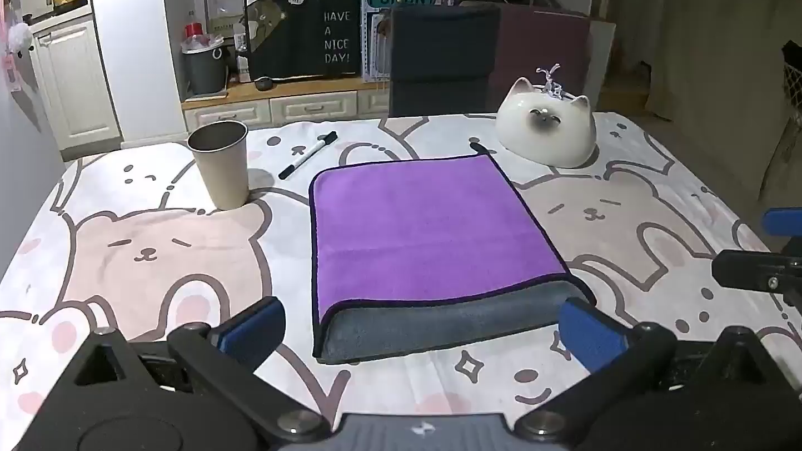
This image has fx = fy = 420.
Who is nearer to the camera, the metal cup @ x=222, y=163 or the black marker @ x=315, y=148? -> the metal cup
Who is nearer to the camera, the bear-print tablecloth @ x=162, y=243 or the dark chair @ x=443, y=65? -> the bear-print tablecloth
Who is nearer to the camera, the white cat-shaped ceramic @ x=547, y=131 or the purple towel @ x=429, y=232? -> the purple towel
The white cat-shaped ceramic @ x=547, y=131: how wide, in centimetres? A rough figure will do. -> about 18 centimetres
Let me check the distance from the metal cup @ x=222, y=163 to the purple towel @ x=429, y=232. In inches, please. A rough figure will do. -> about 11 inches
